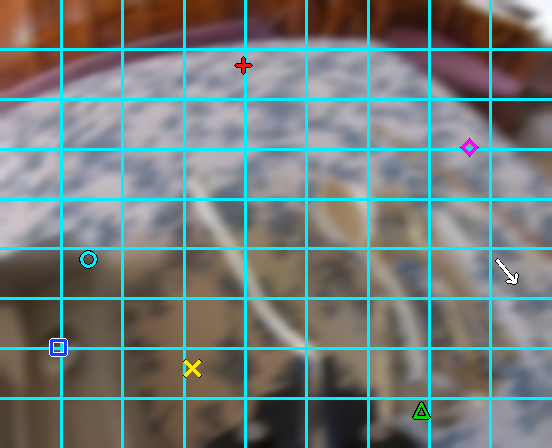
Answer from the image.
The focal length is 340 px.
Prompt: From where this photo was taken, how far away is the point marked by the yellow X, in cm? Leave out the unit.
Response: 20.4

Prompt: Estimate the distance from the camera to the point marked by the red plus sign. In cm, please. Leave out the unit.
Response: 52.8

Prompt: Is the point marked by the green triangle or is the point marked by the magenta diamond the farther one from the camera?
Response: point marked by the magenta diamond

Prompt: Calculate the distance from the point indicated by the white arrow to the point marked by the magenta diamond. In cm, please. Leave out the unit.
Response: 21.9

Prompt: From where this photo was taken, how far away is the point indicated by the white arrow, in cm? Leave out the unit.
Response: 25.3

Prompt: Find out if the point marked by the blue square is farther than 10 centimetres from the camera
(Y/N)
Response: Y

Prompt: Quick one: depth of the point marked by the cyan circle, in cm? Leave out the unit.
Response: 22.8

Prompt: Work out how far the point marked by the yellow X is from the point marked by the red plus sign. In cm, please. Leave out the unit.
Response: 48.5

